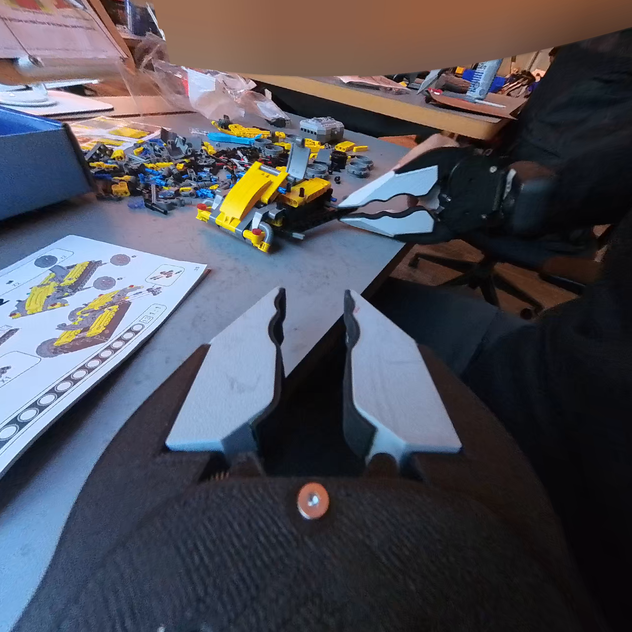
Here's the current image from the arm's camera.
Q: which is deeper point <61, 494> or point <327, 346>
Tell me briefly.
A: I think point <327, 346>.
Q: distance from point <61, 494> to point <140, 355>? In inches, please. Tell me briefly.
A: approx 2.8 inches
Q: Point <14, 408> — depth? In inches, please. Tell me briefly.
A: Around 4.7 inches.
Q: Camera-to-point <408, 284> range? In inches, please. Tell me briefly.
A: 16.6 inches, roughly.
Q: Need depth of point <589, 166> from the camera. In inches, please. Tell me briefly.
A: I'd say 11.5 inches.
